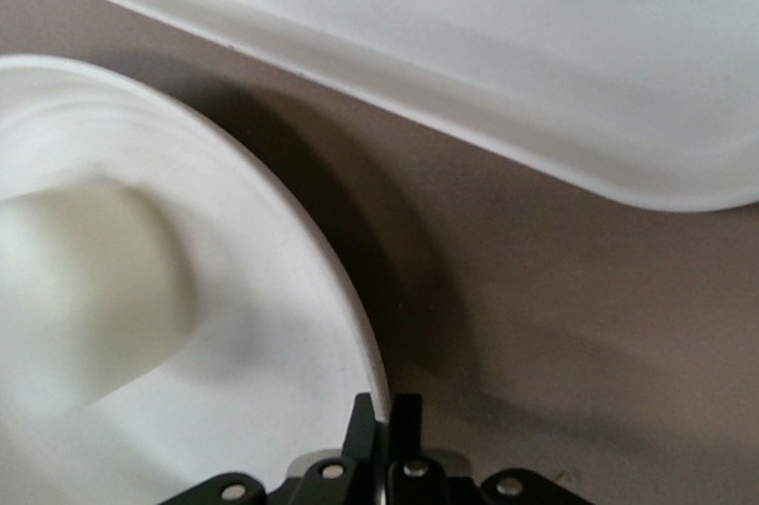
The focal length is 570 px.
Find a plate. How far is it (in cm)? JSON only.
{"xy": [268, 349], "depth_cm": 17.8}
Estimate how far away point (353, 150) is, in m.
0.154
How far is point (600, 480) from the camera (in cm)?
14.9
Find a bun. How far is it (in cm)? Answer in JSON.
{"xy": [76, 284], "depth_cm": 14.8}
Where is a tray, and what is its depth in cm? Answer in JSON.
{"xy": [510, 27], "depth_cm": 12.1}
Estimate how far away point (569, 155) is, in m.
0.119
